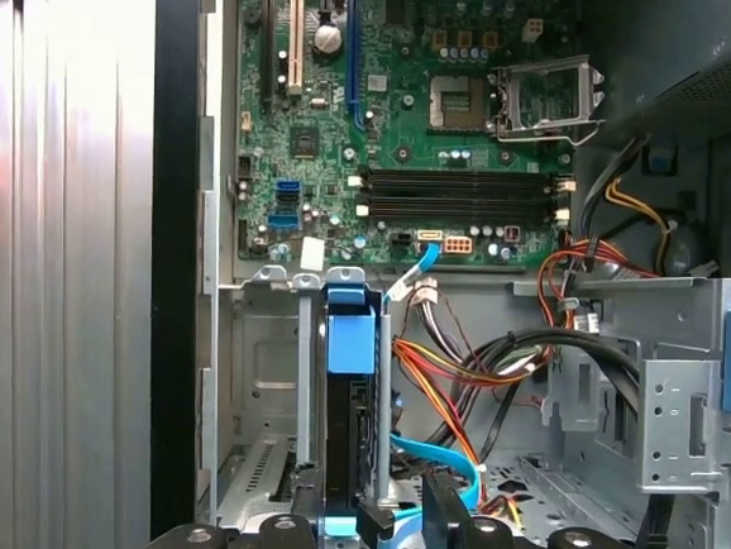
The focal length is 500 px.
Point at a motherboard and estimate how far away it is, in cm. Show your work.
Pixel: (407, 119)
Edges: (239, 130), (573, 130)
Apparent span = 573 − 239 = 334 px
True span ≈ 23.6 cm
Depth = focal length × true span / apparent span = 500 × 23.6 / 334 = 35.3 cm
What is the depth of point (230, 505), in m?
0.254
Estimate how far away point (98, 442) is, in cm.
38.5
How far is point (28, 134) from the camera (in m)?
0.380
